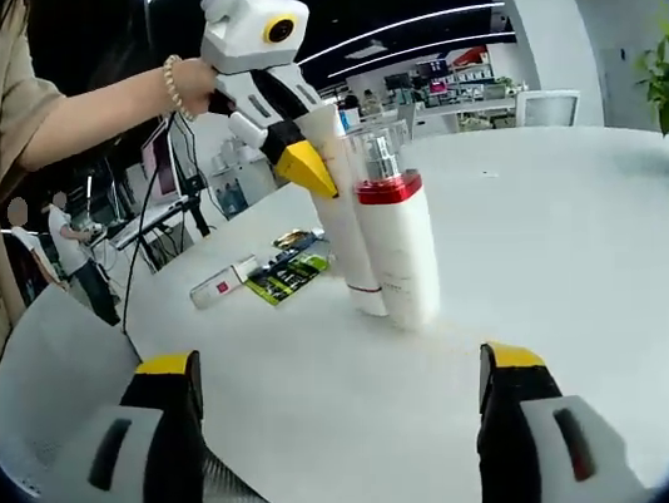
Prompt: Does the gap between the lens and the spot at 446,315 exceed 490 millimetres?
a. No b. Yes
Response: a

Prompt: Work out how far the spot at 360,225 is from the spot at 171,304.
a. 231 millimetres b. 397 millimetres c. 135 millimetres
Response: b

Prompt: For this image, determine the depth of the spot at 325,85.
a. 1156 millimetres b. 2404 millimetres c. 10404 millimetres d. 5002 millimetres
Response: d

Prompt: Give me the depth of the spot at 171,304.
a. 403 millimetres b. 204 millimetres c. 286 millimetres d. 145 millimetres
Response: a

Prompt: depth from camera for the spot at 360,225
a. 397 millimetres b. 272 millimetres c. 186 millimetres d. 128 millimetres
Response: c

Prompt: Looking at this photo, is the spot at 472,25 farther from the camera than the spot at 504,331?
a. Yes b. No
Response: a

